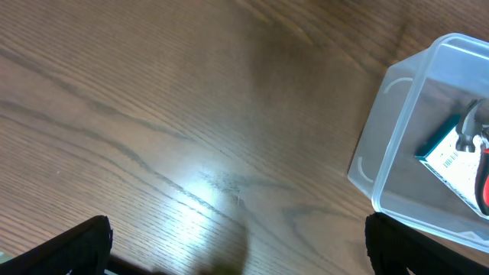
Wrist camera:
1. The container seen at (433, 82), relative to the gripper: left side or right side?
Right
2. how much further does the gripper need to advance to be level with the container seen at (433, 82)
Roughly 0.251 m
